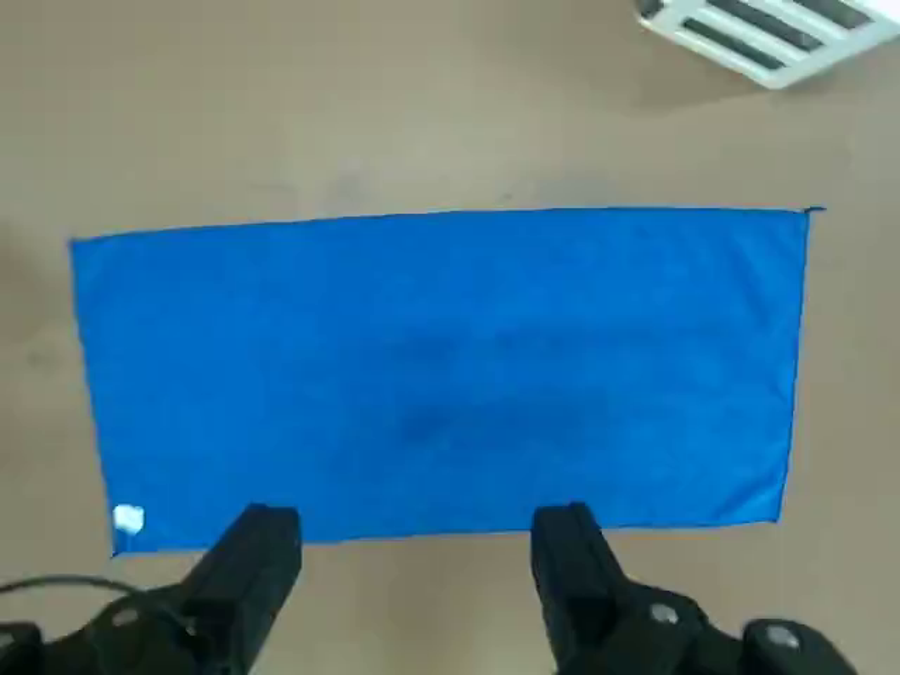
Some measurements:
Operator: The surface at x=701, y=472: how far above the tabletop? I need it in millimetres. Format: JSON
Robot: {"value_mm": 0}
